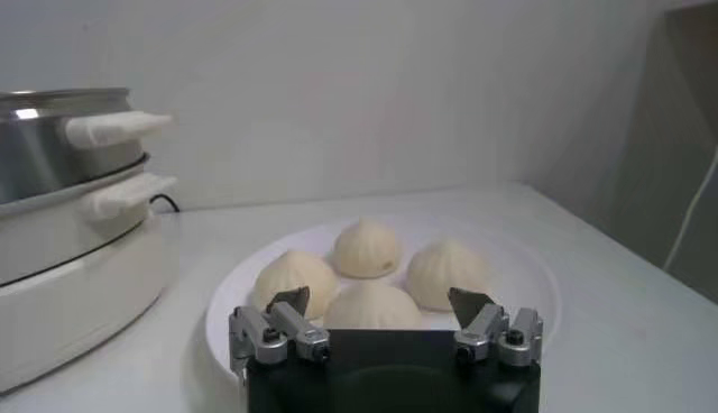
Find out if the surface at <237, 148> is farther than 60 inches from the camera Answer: no
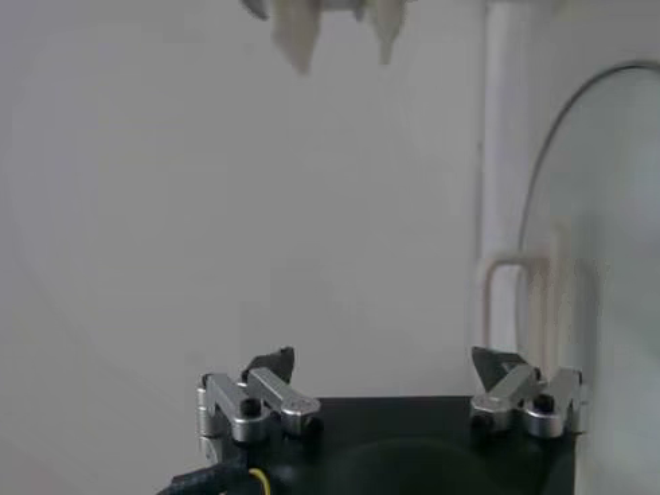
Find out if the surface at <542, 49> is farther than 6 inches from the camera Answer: yes
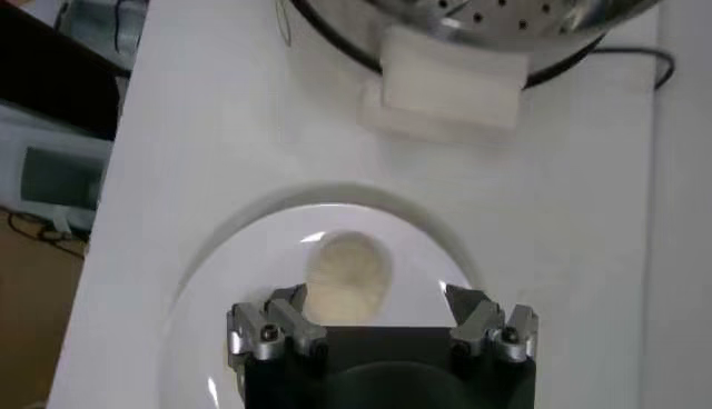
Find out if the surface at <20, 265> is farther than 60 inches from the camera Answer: no
